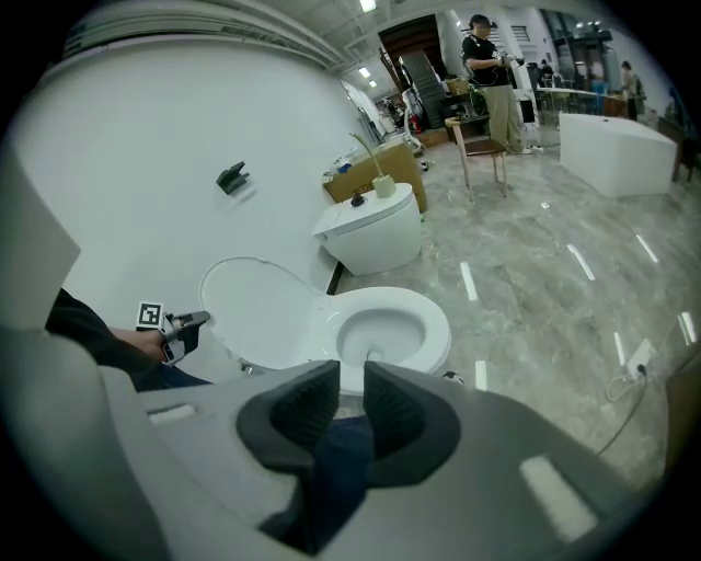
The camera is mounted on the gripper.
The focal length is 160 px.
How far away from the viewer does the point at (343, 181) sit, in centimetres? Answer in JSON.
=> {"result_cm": 141.5}
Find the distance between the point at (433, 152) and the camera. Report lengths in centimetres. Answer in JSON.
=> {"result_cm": 251.7}
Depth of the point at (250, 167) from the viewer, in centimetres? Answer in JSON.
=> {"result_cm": 84.5}
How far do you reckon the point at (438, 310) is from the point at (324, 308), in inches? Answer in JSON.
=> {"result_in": 17.1}
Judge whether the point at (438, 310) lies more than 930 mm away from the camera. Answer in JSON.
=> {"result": false}
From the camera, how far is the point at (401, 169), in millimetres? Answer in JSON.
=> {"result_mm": 1226}
